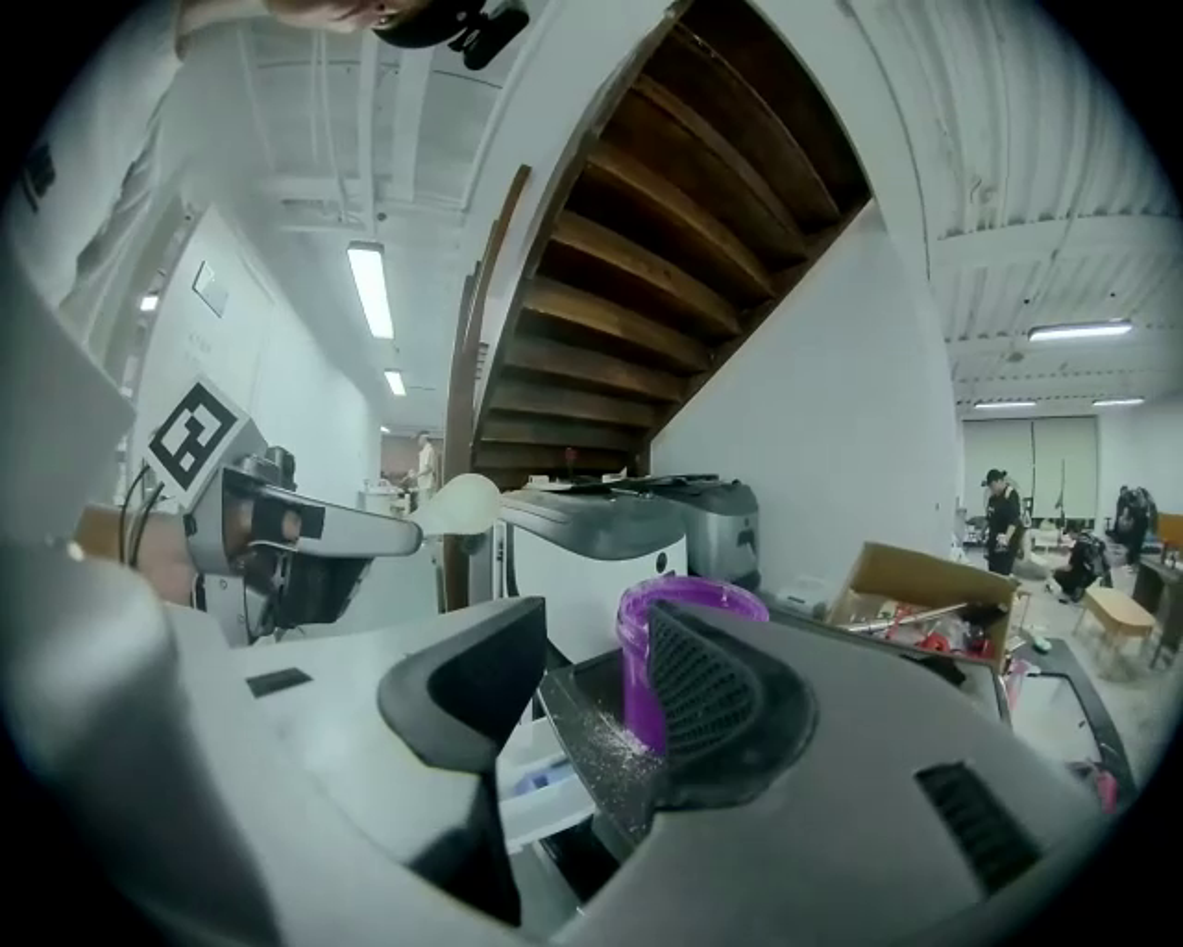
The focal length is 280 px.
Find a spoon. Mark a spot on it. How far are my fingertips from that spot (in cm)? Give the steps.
Where the fingertips would meet: at (576, 596), depth ≈ 10.7 cm
Spoon: at (459, 504), depth ≈ 20.0 cm
Ahead = object depth - fingertip depth = 20.0 - 10.7 = 9.3 cm
Right of the fingertips ≈ -9.5 cm
Down from the fingertips ≈ -2.3 cm
Straight-line distance = √(ahead² + right² + down²) = √(9.3² + (-9.5)² + (-2.3)²) = 13.5 cm
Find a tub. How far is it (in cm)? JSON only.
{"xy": [640, 692], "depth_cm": 25.0}
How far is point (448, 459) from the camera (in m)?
1.472
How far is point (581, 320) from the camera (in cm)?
111.4
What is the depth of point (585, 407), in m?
1.647
